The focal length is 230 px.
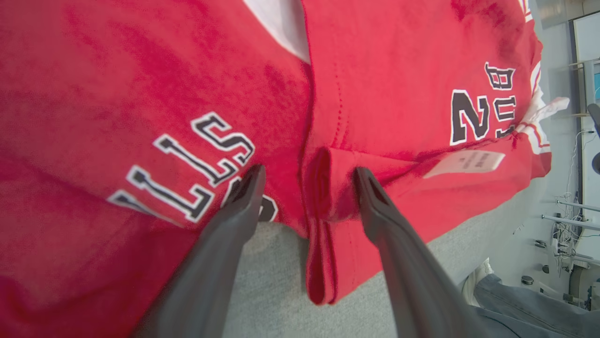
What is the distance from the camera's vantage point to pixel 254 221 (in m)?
0.08

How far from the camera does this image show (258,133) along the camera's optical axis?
0.263 ft

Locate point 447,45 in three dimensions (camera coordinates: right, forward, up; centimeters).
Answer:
(10.9, 16.4, 8.6)

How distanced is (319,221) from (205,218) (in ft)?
0.16

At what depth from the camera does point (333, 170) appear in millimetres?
95

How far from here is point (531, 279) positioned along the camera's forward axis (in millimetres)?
1426

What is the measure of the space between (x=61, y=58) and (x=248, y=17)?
0.05 m

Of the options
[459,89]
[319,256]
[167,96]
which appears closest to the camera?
[167,96]

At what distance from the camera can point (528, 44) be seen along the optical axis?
0.28 meters

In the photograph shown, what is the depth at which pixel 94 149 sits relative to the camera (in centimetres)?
5.2

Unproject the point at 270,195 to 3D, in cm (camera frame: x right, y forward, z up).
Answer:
(-1.2, 9.2, -1.3)

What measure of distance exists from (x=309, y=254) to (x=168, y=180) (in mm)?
71

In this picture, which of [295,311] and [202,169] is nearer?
[202,169]

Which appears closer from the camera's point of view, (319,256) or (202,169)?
(202,169)

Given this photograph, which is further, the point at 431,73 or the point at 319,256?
the point at 431,73

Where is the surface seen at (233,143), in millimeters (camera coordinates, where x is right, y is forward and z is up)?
(-21, 73, 6)

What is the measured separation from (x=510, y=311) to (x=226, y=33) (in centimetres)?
119.0

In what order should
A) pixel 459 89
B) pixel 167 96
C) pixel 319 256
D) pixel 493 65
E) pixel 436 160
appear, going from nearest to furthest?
pixel 167 96 → pixel 319 256 → pixel 436 160 → pixel 459 89 → pixel 493 65

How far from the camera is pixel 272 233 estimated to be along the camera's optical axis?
103 mm

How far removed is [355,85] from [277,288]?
0.10 meters

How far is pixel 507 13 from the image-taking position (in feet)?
0.59

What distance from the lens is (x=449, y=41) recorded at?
166mm

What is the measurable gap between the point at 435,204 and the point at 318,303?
0.11 metres
